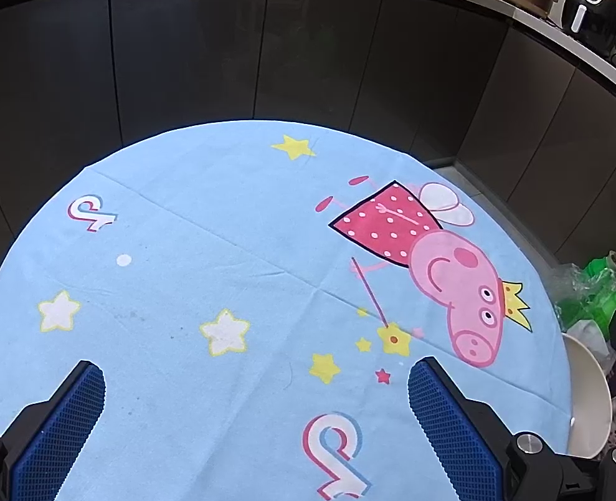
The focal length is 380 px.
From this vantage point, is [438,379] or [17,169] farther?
[17,169]

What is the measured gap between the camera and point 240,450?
8.61 inches

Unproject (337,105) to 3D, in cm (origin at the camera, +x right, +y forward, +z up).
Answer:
(9.4, 105.0, 41.6)

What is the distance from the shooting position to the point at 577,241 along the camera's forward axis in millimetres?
1189

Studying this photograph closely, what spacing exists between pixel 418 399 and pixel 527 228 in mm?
1552

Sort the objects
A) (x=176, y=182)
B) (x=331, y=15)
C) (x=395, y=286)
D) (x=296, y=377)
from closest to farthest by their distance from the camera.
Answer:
(x=296, y=377), (x=395, y=286), (x=176, y=182), (x=331, y=15)

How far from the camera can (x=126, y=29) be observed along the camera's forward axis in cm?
59.8

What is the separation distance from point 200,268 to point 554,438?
0.349 m

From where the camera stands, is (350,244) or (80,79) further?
(80,79)

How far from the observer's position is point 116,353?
0.243m

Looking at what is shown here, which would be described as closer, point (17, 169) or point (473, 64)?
point (17, 169)

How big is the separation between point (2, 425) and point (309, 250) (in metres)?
0.293

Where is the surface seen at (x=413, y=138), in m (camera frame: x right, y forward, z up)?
(0.401, 1.348, 0.416)

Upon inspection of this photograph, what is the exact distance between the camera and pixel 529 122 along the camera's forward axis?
4.054 feet

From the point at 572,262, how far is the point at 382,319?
1.337 meters

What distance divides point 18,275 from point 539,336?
49.2cm

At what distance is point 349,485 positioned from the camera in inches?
8.49

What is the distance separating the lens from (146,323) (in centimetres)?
26.5

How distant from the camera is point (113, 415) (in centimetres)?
21.1

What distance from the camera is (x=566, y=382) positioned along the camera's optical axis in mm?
299

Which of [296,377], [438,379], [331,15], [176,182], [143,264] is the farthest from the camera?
[331,15]

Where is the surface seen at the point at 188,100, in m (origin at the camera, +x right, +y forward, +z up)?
(-0.265, 0.796, 0.347)

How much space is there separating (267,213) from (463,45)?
1.161 meters
